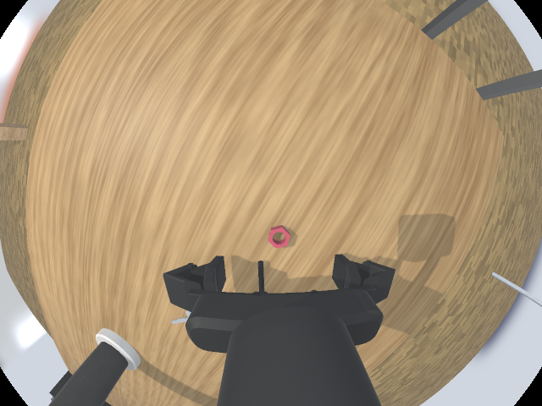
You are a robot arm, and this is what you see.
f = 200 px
front-most of the spot at column 196, row 13, the spot at column 421, row 361: the spot at column 196, row 13
Euclidean distance the spot at column 374, row 203 to the bolt located at column 261, row 277: 4.7 inches
depth reading for the bolt located at column 261, row 277: 6.4 inches
